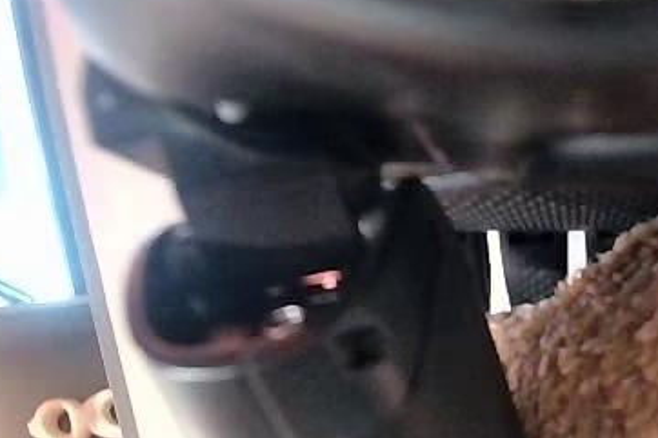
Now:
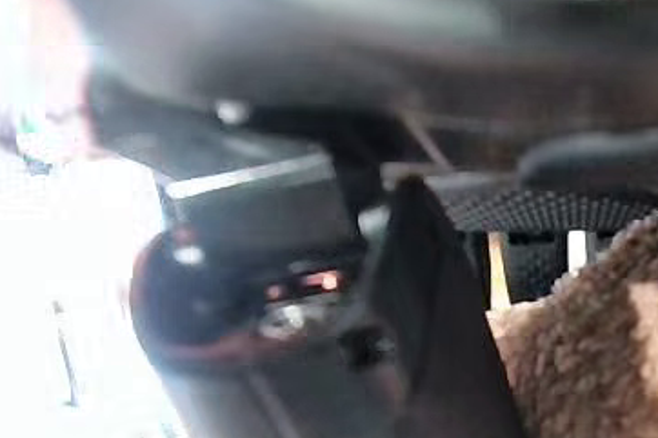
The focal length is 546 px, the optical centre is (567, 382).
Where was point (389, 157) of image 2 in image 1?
on the gripper
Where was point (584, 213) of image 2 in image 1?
on the gripper
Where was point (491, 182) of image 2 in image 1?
on the gripper
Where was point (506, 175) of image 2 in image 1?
on the gripper
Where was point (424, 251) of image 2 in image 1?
on the gripper
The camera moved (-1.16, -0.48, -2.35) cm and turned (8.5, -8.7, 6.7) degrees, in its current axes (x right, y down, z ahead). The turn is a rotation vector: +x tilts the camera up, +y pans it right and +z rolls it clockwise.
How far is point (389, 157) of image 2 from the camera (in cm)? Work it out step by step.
Same point in image 1: it moves with the camera, so can't triangulate
Depth ≈ 5.3 cm
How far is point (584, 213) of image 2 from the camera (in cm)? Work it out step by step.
Same point in image 1: it moves with the camera, so can't triangulate
Depth ≈ 7.8 cm
